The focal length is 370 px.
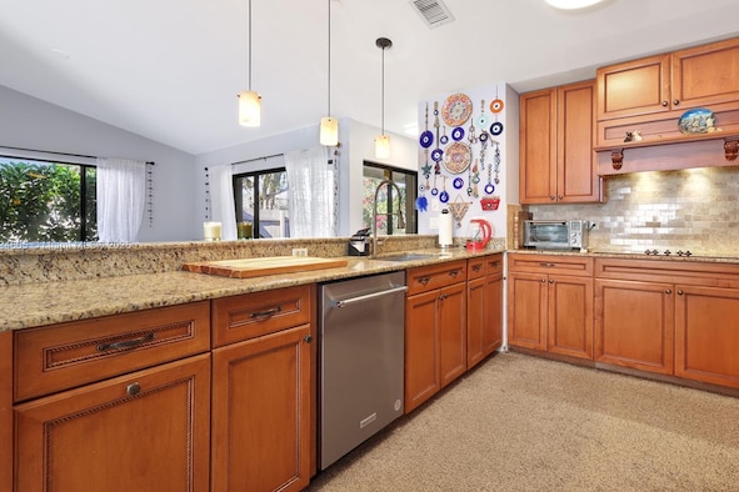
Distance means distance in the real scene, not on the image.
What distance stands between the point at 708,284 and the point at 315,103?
3.81 meters

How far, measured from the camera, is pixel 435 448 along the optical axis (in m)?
1.80

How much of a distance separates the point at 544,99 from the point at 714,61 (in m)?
1.10

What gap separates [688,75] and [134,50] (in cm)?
460

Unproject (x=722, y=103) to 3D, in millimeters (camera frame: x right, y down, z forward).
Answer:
(2322, -942, 2451)

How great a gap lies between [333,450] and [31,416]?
42.5 inches

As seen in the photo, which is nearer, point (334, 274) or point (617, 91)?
point (334, 274)

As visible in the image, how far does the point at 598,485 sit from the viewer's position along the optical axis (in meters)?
1.55

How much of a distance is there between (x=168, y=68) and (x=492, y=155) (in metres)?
3.32

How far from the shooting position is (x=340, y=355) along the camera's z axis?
1584mm

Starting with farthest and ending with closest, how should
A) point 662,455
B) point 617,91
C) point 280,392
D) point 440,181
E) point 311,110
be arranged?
point 311,110
point 440,181
point 617,91
point 662,455
point 280,392

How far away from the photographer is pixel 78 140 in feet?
17.0

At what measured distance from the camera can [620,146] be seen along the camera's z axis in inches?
110

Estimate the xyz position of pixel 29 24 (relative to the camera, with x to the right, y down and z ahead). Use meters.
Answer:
(-3.03, -1.97, 3.35)

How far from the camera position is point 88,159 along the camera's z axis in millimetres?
5275

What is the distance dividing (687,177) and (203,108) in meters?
5.02

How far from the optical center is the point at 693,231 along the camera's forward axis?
113 inches

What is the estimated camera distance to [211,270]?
1.50 meters

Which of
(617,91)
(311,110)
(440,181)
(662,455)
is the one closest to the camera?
(662,455)

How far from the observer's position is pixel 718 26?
2.38m

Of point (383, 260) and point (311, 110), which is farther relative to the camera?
point (311, 110)

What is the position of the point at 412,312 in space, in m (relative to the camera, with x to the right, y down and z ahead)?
(0.23, 0.36, 2.02)
